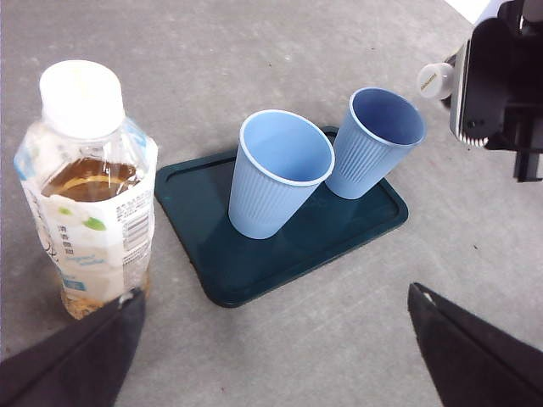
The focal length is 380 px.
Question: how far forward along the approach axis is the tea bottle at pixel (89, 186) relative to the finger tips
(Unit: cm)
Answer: 6.1

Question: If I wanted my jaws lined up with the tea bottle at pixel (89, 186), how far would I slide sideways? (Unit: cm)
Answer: left by 8.6

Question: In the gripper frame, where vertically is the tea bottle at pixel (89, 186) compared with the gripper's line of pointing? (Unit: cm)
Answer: up by 1.7

